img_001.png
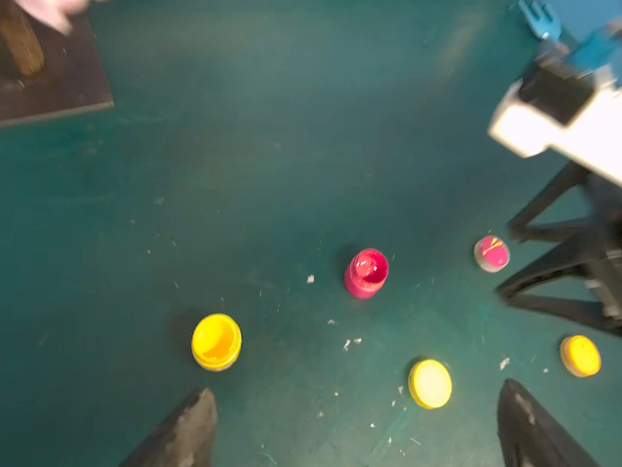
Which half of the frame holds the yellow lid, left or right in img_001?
right
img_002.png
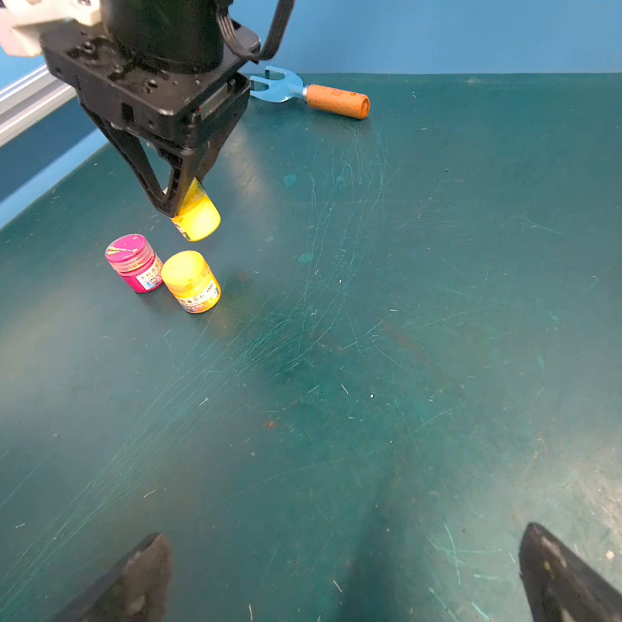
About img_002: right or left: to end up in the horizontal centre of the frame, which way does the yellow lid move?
right
